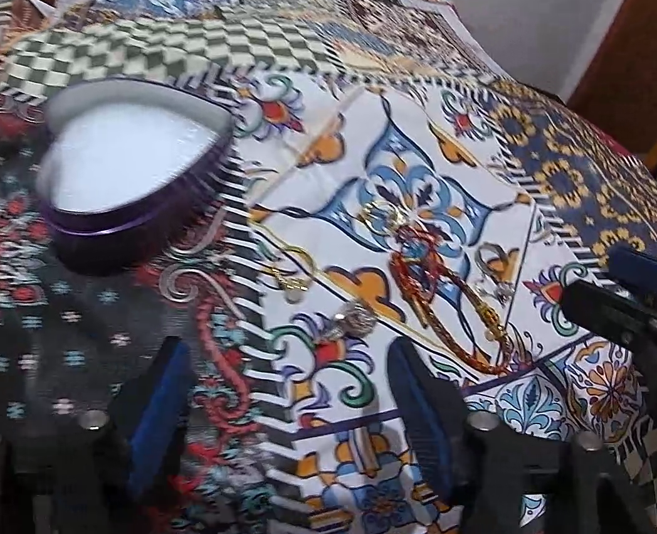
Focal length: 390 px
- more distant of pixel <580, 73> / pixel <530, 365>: pixel <580, 73>
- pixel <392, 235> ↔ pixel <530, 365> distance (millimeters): 100
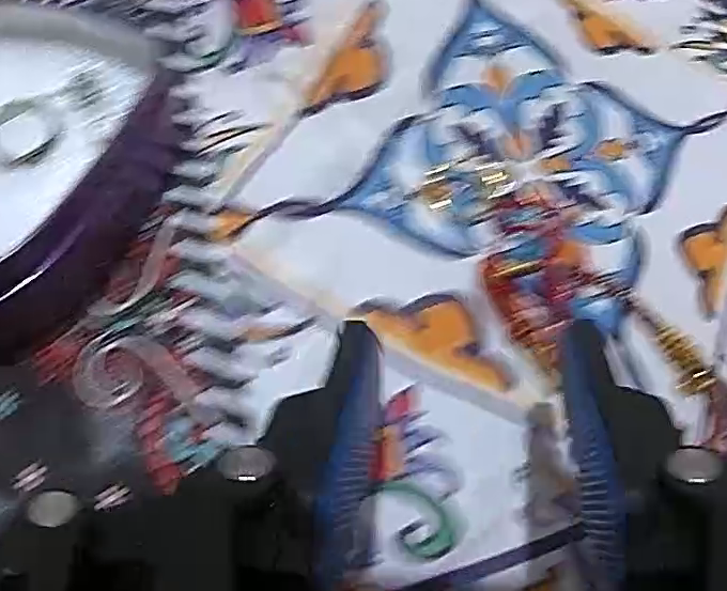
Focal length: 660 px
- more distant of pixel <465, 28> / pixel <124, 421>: pixel <465, 28>
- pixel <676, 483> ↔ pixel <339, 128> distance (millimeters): 145
